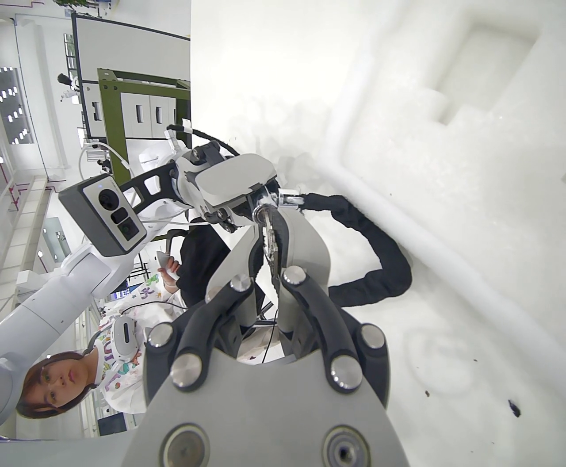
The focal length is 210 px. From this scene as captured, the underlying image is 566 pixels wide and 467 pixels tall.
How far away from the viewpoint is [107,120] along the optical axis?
62.5 centimetres

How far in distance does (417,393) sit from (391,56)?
0.31 metres

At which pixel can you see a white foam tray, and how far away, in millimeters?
(442,133), 122 millimeters

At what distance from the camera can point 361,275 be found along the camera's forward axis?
0.23m

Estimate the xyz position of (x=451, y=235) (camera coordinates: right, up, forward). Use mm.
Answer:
(113, -7, 128)

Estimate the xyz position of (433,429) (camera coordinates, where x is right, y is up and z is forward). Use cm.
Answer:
(16.9, -21.9, 19.8)

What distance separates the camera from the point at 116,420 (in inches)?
143.90

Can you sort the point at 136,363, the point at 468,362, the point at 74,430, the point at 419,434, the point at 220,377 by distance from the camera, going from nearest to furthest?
the point at 220,377
the point at 468,362
the point at 419,434
the point at 136,363
the point at 74,430

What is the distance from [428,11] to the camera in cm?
11.1

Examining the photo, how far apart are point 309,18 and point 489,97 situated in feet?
0.65

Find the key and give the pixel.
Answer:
(270,247)

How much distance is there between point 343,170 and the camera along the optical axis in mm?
177

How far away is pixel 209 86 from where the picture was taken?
0.41 meters

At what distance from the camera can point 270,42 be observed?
10.08 inches

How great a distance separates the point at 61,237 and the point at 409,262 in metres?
7.25

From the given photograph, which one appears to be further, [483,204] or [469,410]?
[469,410]

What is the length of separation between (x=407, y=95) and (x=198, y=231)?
632 mm

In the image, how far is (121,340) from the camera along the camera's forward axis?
2.285 ft

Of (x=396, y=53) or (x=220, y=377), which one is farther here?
(x=396, y=53)

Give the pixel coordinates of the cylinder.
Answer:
(289, 200)
